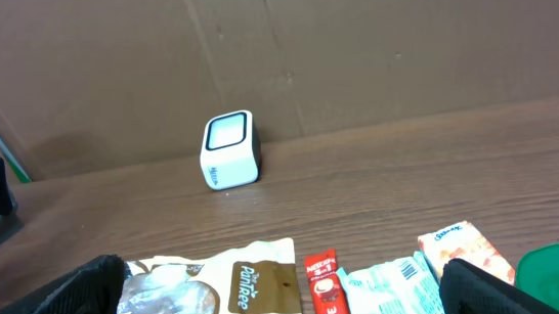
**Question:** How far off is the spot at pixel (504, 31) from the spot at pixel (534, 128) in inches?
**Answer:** ~6.1 inches

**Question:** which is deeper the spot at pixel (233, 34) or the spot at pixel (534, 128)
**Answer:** The spot at pixel (233, 34)

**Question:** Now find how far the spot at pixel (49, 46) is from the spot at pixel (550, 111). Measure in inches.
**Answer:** ~36.4 inches

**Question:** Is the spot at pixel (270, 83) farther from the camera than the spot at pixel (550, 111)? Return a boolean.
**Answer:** True

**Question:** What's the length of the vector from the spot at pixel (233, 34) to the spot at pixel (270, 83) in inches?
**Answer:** ~4.3 inches

